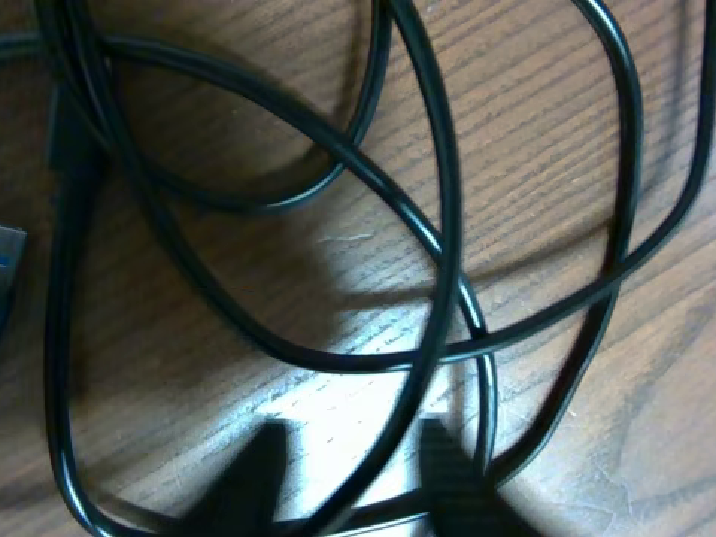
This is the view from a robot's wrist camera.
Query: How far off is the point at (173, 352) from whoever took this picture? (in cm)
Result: Approx. 11.0cm
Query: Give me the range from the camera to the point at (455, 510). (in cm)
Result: Approx. 6.3cm
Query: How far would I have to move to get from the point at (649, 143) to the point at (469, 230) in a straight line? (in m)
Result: Approx. 0.060m
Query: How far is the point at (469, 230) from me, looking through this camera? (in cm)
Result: Approx. 12.5cm
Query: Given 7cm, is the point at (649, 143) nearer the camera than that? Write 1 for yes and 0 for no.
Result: 0
